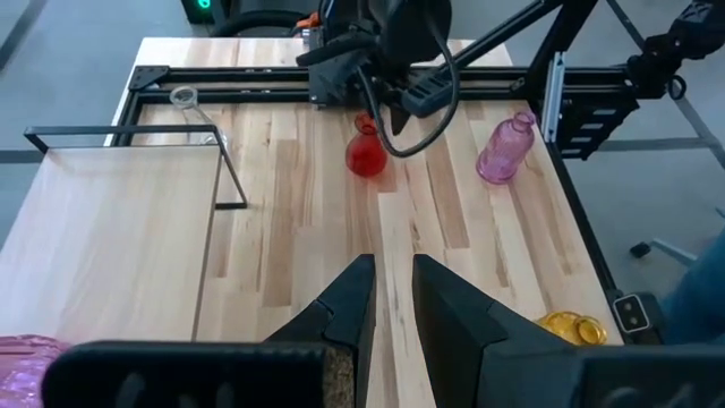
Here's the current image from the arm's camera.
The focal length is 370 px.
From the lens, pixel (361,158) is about 578 mm away.
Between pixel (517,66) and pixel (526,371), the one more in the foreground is pixel (526,371).
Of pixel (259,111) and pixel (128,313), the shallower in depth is pixel (128,313).
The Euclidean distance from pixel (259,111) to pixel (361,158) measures 229 mm.
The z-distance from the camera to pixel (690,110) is 2020 mm.
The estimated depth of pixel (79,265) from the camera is 356 mm.
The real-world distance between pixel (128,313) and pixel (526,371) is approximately 384 mm.
